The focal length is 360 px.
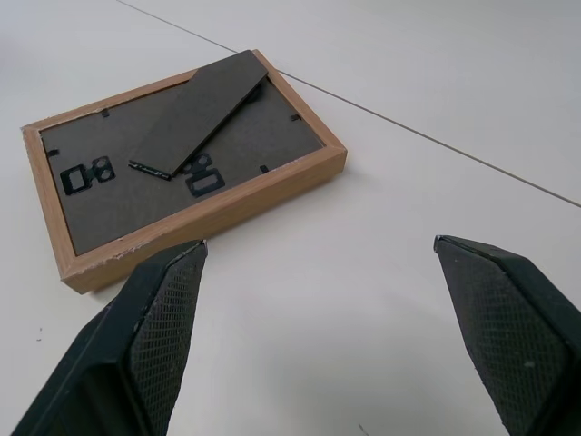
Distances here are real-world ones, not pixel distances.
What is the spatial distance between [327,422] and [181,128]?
0.547 ft

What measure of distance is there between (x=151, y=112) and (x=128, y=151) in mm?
34

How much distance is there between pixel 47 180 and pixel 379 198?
0.183m

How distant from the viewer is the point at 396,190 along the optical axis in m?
0.213

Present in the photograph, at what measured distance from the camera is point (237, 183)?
189 mm

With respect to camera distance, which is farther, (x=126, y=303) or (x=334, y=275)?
(x=334, y=275)

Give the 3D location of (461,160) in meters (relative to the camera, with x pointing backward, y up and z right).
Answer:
(-0.226, 0.036, 0.111)

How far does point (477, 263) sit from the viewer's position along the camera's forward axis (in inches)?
3.21

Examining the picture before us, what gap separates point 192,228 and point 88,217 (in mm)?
52

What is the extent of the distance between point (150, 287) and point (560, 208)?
0.765 ft

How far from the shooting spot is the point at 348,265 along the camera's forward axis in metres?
0.184

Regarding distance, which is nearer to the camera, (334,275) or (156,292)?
(156,292)

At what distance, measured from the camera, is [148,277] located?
0.237ft

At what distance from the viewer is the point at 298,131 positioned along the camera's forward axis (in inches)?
8.29

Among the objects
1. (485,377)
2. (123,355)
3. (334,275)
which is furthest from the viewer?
(334,275)

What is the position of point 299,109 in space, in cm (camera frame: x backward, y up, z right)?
(-21.9, 6.6, 0.8)

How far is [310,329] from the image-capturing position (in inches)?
6.33

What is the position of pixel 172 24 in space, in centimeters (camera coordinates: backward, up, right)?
(-32.3, 17.5, -10.3)

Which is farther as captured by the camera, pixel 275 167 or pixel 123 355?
pixel 275 167

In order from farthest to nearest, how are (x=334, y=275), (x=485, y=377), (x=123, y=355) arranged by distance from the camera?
(x=334, y=275)
(x=485, y=377)
(x=123, y=355)

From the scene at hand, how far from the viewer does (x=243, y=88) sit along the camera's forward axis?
226mm

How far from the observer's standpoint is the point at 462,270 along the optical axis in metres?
0.089

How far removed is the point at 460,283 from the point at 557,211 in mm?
164
